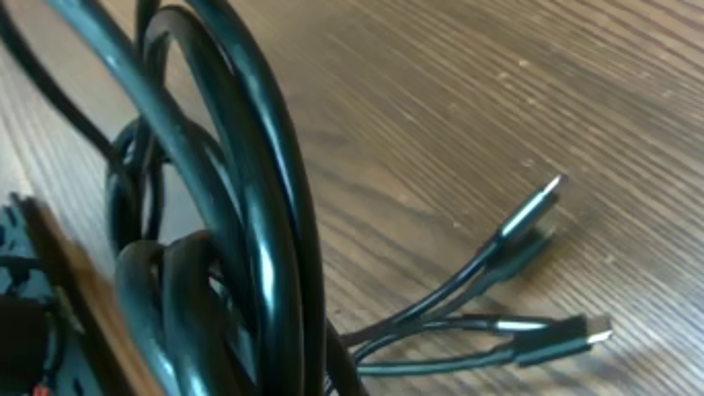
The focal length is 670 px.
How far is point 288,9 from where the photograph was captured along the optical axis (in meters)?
0.412

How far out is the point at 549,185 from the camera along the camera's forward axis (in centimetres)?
28.8

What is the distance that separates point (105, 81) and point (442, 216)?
32.4 cm

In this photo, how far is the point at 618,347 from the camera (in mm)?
258

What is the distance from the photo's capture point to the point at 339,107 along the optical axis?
36.8cm

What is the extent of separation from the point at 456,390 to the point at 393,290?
5.5 centimetres

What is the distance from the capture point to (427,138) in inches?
12.99

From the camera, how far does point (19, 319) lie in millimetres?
389

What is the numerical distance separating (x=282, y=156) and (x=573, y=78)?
0.785 ft

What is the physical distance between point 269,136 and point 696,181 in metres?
0.222

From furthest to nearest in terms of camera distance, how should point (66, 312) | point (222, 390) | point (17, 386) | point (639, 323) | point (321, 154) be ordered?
1. point (66, 312)
2. point (17, 386)
3. point (321, 154)
4. point (639, 323)
5. point (222, 390)

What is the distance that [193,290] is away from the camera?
0.077 meters

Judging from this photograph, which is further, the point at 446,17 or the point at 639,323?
the point at 446,17

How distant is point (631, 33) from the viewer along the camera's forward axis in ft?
0.937

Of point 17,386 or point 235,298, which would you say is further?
point 17,386

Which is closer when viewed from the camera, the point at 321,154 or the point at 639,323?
the point at 639,323

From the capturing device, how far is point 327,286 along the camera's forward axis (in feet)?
1.123

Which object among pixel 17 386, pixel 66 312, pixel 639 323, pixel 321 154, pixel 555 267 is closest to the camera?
pixel 639 323

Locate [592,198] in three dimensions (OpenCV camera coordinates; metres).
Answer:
(0.098, 0.000, 0.278)

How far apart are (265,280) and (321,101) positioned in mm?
302

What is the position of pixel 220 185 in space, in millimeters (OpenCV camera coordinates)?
(-17, -2, 87)

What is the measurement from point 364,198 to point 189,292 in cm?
26.9

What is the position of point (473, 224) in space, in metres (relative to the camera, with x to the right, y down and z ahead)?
(0.054, 0.012, 0.305)
